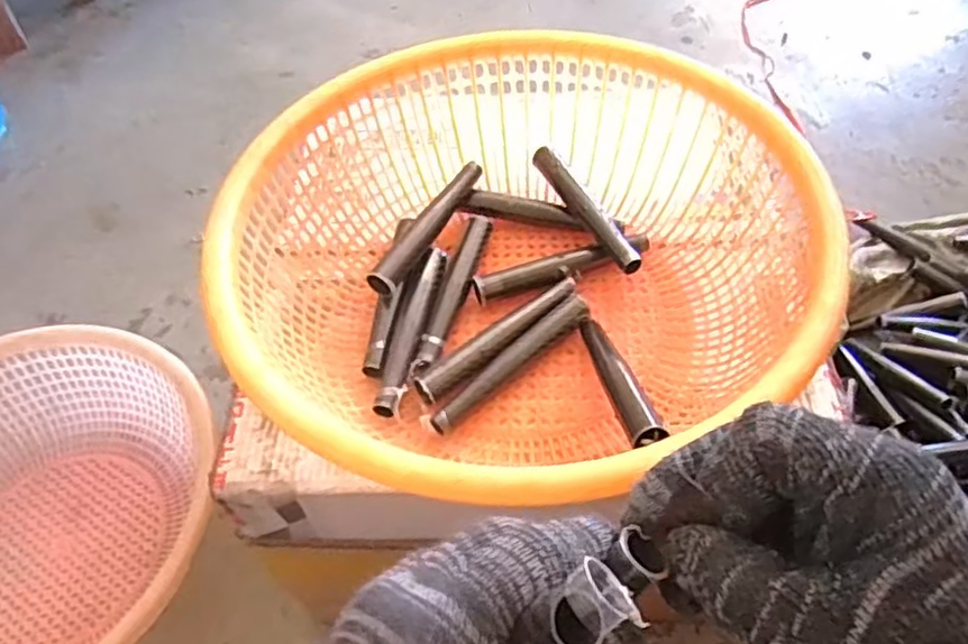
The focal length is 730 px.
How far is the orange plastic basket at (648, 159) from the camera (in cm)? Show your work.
Edges: (200, 265), (847, 265)
Real size ≈ 47.3 cm
Apparent size = 847 − 200 = 647 px
Distance from the camera = focal length × real size ÷ apparent size = 730 × 47.3 ÷ 647 = 53.4 cm
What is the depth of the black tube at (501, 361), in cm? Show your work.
Edges: (431, 426), (585, 301)
Real size ≈ 14.7 cm
Apparent size = √((585 − 431)² + (426 − 301)²) = 198 px
Distance from the camera = focal length × real size ÷ apparent size = 730 × 14.7 ÷ 198 = 54.2 cm
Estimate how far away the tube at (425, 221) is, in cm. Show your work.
Edges: (475, 163), (374, 291)
Real size ≈ 13.4 cm
Apparent size = √((475 − 374)² + (291 − 163)²) = 163 px
Distance from the camera = focal length × real size ÷ apparent size = 730 × 13.4 ÷ 163 = 60.0 cm
